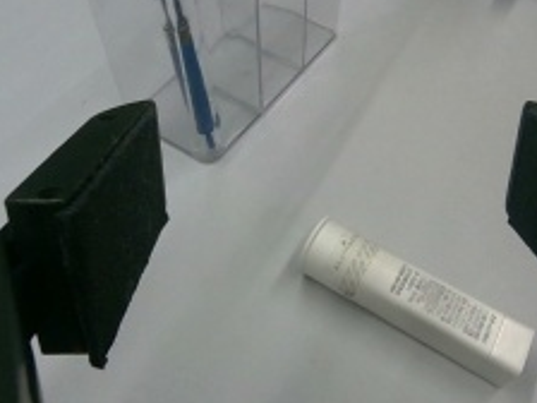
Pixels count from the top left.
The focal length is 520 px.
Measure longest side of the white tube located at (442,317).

About 0.088 m.

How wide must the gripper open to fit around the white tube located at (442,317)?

About 0.023 m across.

